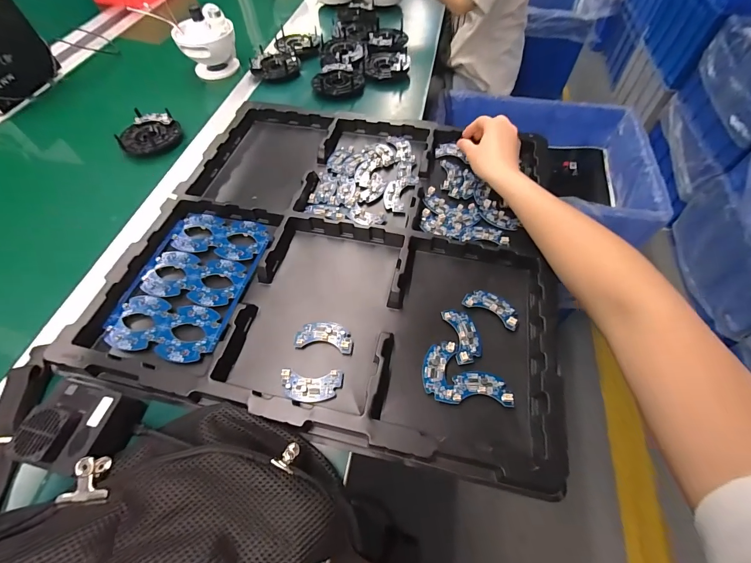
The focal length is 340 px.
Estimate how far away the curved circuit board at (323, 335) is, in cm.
38.2
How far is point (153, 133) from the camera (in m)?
0.58
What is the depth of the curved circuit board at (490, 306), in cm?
39.9
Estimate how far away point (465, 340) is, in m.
0.38
